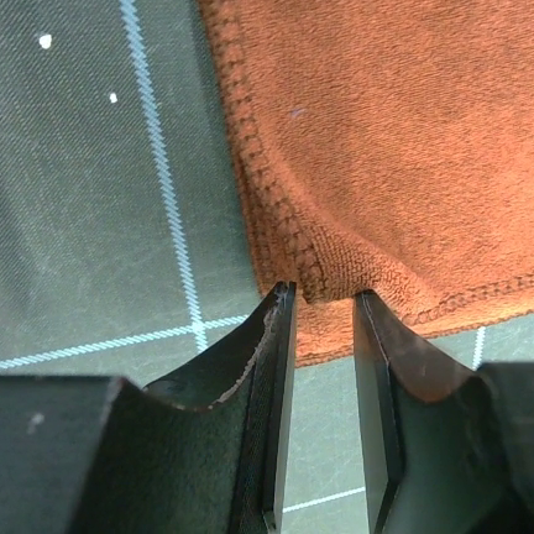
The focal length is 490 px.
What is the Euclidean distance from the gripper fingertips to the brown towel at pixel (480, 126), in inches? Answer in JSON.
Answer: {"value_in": 2.7}
